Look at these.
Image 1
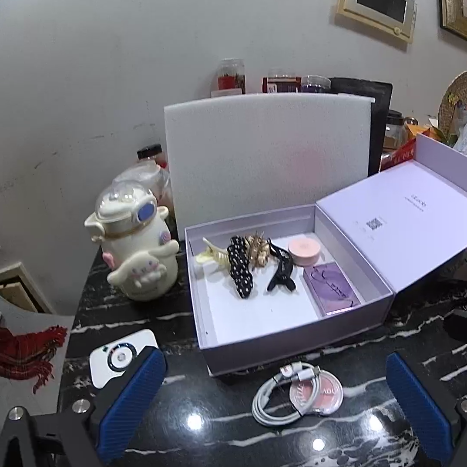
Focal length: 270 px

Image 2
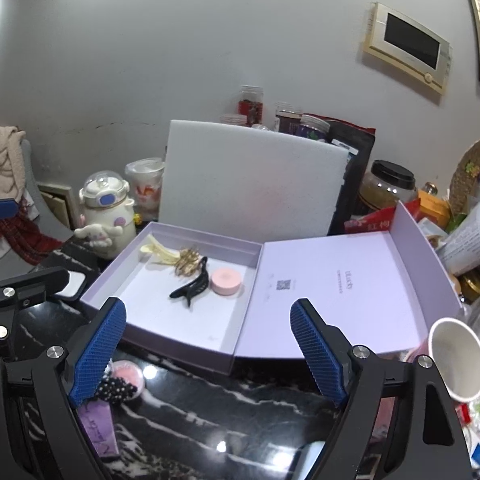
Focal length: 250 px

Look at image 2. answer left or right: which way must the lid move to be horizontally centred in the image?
right

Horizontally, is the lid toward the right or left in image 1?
left

